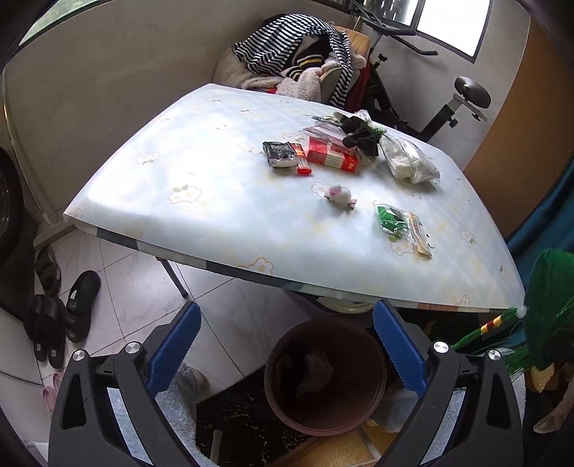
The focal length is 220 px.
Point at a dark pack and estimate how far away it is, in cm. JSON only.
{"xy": [280, 155], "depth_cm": 31.8}
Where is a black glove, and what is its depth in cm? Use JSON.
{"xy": [358, 130], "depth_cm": 35.3}
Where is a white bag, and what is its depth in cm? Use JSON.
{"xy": [408, 160], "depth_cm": 35.4}
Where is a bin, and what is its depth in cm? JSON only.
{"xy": [324, 377], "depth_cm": 53.5}
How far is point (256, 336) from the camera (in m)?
0.635
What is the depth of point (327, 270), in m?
0.243
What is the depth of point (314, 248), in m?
0.253
